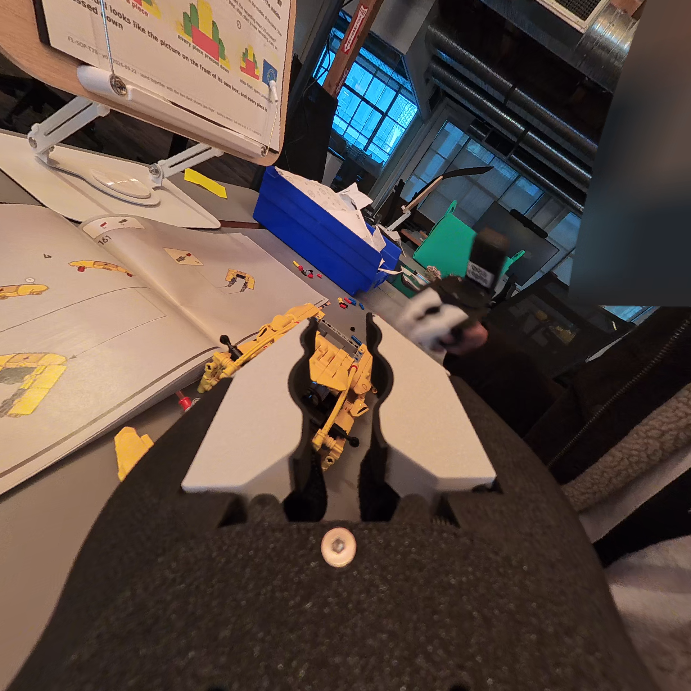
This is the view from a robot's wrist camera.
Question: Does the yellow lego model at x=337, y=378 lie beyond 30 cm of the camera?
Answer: No

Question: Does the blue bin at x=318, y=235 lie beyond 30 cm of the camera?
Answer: Yes

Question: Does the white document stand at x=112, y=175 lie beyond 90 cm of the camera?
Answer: No

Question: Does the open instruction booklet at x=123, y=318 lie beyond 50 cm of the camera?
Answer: No

